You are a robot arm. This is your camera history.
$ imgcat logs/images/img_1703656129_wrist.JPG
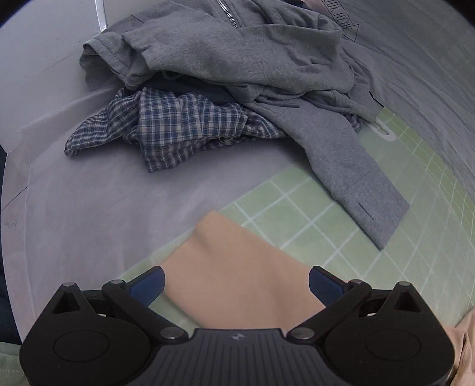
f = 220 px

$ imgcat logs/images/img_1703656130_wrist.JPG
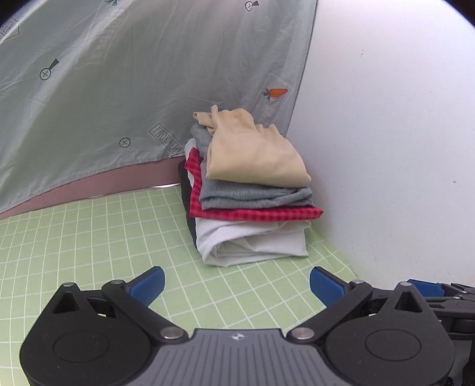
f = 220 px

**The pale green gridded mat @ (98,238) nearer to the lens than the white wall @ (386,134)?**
No

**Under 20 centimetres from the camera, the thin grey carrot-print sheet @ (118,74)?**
No

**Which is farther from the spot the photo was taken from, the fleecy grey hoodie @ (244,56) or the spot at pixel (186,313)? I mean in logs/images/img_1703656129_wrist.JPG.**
The fleecy grey hoodie @ (244,56)

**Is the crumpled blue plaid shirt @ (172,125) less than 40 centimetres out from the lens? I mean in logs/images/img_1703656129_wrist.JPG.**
Yes

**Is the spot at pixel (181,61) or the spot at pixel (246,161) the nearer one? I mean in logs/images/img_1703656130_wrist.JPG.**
The spot at pixel (246,161)

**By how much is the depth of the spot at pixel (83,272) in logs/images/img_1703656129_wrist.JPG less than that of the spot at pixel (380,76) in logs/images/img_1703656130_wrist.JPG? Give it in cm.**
11.9 centimetres

